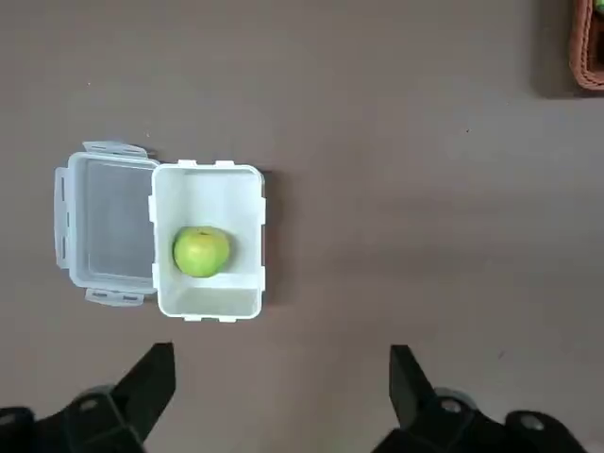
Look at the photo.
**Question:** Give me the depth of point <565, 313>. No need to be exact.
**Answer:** 62 cm or so.

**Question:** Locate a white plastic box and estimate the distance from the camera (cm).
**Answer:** <209, 297>, 59 cm

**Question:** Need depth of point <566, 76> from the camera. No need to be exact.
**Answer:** 56 cm or so.

